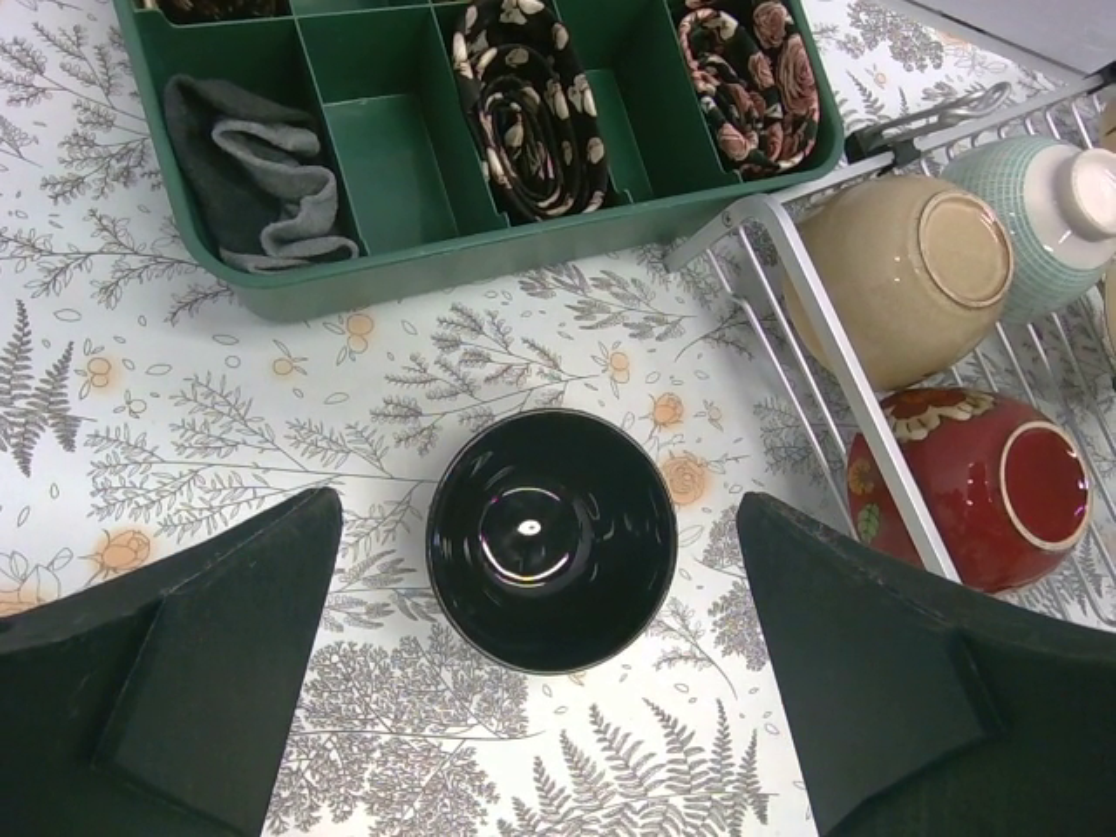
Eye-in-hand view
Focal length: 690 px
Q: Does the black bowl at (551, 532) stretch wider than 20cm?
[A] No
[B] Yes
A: A
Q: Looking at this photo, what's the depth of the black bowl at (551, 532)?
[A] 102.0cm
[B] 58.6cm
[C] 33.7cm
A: C
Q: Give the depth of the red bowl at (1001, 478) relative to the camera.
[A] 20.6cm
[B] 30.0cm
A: B
